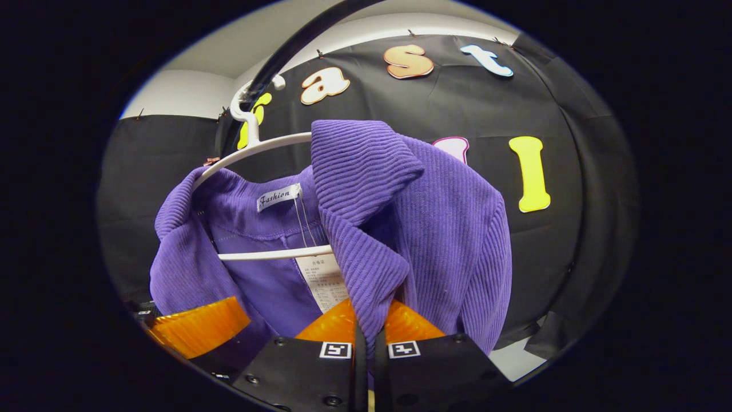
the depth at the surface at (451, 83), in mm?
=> 467
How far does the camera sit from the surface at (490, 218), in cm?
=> 11.4
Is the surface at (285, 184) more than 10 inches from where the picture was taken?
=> nope
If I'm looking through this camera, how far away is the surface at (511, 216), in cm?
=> 45.6
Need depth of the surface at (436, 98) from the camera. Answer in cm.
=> 49.4
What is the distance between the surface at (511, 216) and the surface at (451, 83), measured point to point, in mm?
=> 574
